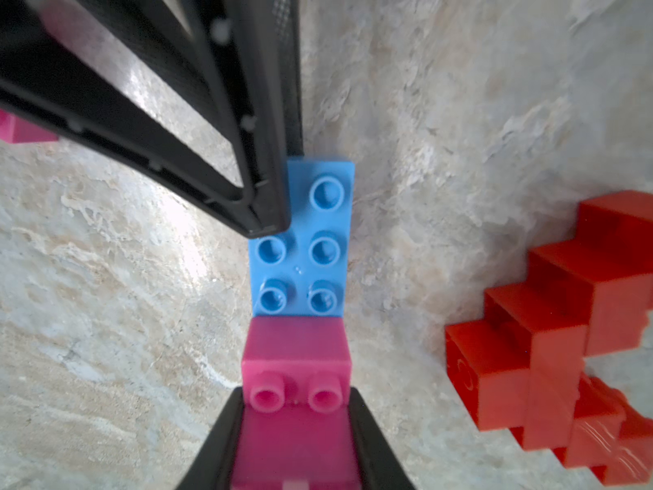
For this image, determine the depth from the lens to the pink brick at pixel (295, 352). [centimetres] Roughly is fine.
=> approximately 8 centimetres
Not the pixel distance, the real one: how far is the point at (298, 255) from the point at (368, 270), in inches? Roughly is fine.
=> approximately 2 inches
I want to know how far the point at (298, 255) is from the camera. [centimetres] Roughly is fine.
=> approximately 9 centimetres
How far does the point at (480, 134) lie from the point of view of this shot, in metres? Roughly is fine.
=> approximately 0.11 metres
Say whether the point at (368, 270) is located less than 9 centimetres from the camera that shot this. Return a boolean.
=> false
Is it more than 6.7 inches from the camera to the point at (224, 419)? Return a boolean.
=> false
